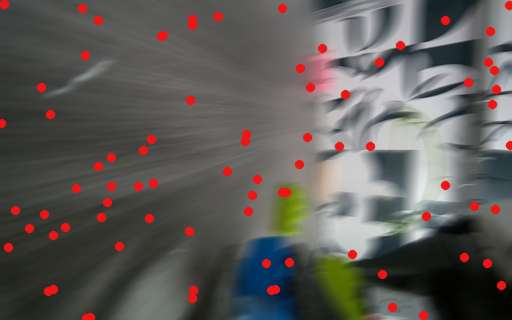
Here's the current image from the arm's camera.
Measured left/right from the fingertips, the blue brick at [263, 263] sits 0.1 cm right.
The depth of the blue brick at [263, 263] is 8.9 cm.
